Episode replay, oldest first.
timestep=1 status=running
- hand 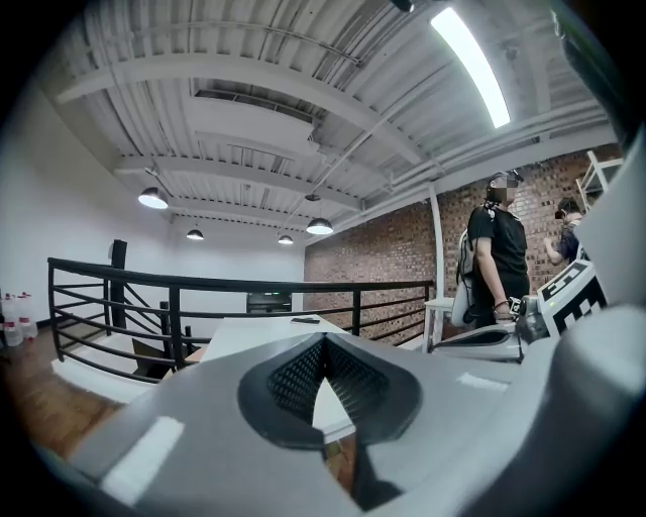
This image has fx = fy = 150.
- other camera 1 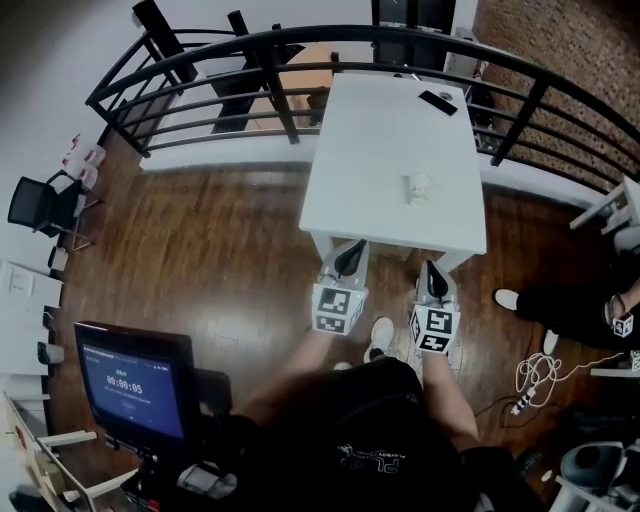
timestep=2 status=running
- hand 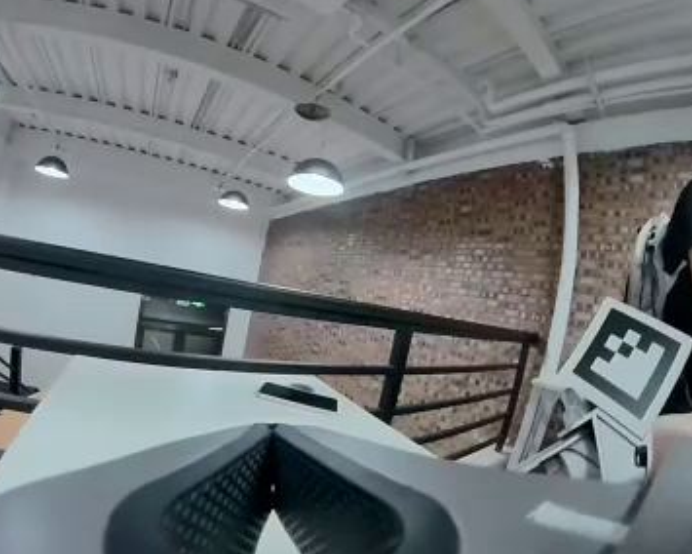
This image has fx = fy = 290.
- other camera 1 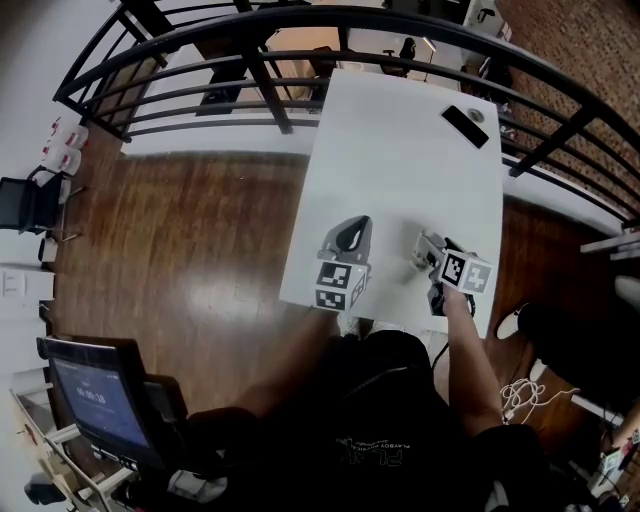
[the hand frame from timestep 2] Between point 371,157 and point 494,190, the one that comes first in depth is point 494,190.
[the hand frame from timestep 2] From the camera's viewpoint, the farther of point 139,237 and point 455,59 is point 139,237.
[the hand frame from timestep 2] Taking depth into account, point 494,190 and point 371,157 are 2.00 m apart.
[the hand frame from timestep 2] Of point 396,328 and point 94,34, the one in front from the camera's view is point 396,328.
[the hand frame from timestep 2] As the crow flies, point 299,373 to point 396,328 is 0.43 m.
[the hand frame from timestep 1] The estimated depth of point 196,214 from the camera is 4.34 m.
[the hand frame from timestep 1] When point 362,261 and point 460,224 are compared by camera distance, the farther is point 362,261.
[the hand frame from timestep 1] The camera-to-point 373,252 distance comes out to 3.31 m.
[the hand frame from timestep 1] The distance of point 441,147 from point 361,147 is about 1.31 m.
